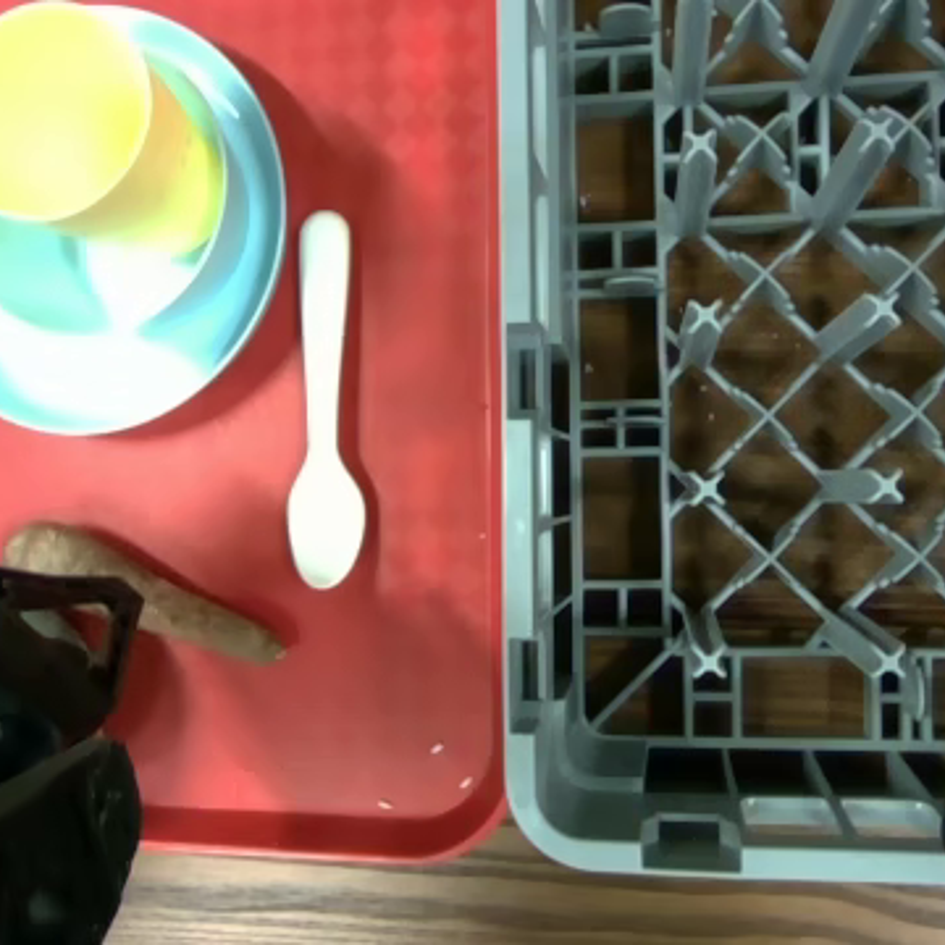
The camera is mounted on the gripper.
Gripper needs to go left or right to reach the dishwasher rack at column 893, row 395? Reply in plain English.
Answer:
right
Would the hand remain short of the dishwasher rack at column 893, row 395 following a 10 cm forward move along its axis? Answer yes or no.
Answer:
Yes
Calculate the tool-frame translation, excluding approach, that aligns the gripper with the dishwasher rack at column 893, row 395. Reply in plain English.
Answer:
Move 14.0 cm to the right and 4.3 cm down.
